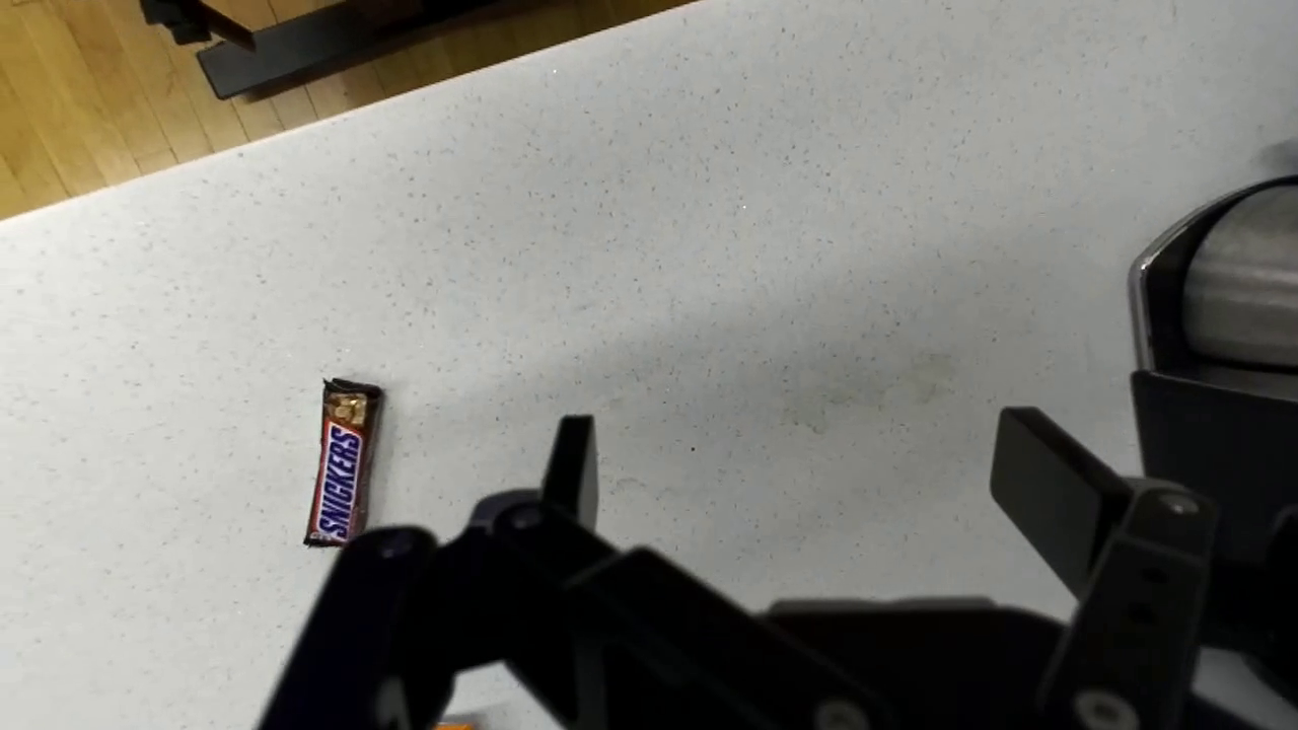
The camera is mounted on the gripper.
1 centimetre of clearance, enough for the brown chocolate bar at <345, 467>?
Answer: no
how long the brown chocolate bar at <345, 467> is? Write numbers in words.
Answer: eleven centimetres
